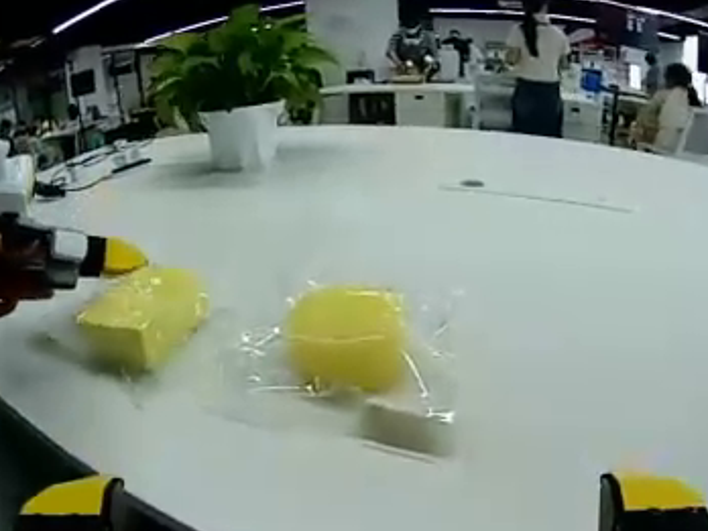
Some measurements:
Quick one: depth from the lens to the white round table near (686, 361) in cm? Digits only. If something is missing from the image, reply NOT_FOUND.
24.9
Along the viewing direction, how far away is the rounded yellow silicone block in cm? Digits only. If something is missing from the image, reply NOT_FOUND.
25.0
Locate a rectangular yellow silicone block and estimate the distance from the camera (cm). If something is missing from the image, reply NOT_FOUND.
(139, 318), 27.5 cm
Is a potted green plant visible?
Yes
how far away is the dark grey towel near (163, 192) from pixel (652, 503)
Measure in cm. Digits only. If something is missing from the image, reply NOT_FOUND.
NOT_FOUND
